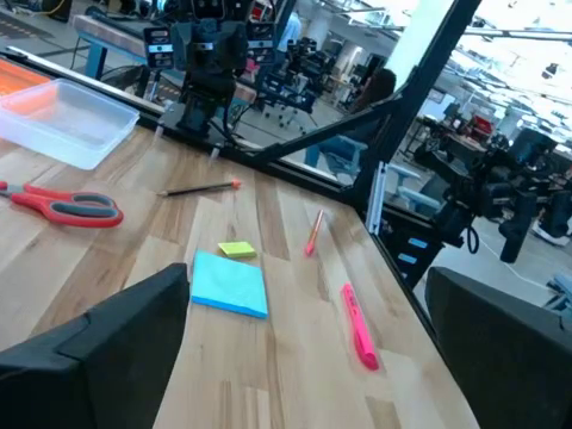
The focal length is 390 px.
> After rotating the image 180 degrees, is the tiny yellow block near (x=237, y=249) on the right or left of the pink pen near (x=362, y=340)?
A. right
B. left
A.
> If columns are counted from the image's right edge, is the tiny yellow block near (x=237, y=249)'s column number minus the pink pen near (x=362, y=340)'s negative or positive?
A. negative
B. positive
B.
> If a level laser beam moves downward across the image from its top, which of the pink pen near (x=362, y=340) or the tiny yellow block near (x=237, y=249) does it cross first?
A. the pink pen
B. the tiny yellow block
B.
